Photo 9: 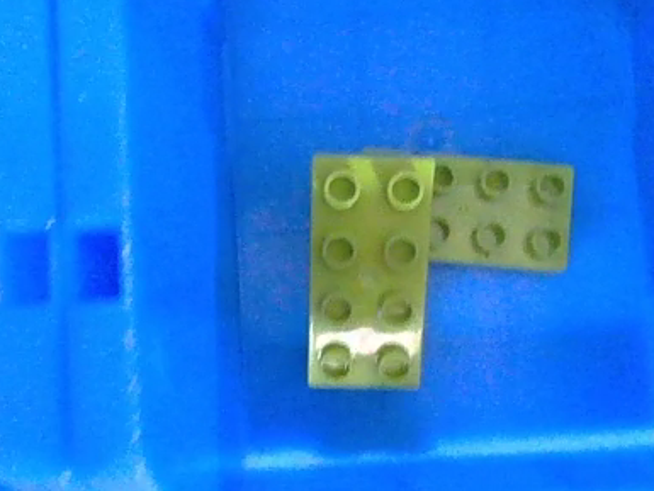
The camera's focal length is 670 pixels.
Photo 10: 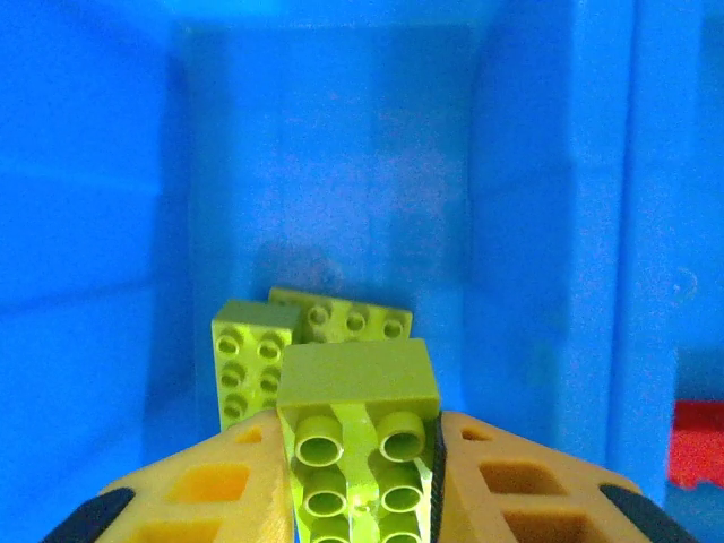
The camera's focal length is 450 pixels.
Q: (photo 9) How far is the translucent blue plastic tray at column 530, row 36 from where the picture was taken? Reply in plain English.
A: 219 mm or so.
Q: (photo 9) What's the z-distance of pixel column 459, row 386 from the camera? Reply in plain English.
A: Estimated at 201 mm.
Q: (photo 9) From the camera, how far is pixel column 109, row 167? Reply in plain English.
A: 100 mm or so.
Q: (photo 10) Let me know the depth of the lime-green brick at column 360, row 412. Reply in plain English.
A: I'd say 84 mm.
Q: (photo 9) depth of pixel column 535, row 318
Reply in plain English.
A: I'd say 205 mm.
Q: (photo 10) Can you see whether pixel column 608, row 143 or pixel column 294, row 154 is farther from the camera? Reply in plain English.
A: Pixel column 294, row 154 is farther.
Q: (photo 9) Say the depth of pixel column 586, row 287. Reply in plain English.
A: Roughly 206 mm from the viewpoint.
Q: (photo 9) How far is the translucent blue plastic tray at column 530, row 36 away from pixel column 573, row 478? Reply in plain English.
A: Just about 135 mm.
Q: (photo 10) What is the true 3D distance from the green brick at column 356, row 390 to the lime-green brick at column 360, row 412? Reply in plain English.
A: Around 4 mm.
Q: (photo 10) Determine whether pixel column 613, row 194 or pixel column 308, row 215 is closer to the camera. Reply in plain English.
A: Pixel column 613, row 194 is closer.
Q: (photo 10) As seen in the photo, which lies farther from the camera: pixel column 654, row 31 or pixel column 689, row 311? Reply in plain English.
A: Pixel column 689, row 311 is further away.
